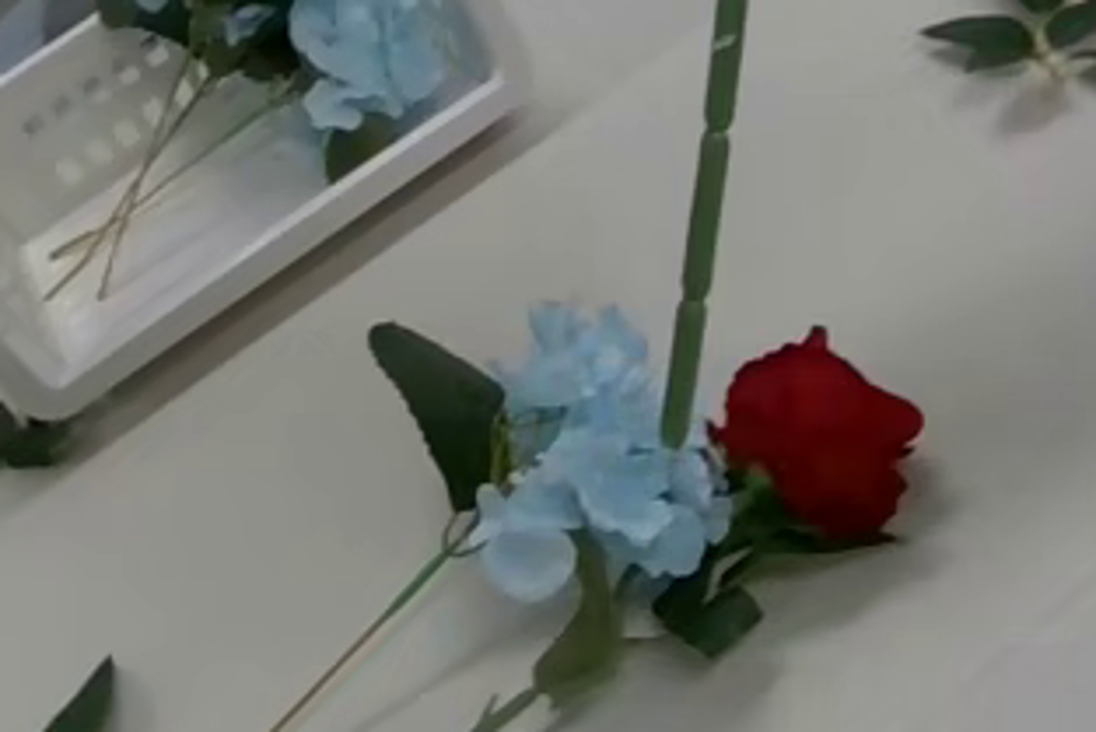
Does the width of the red rose exceed 1 inch?
a) Yes b) No
a) Yes
I'd like the real length of the red rose, please.
a) 3.1 inches b) 1.5 inches
a) 3.1 inches
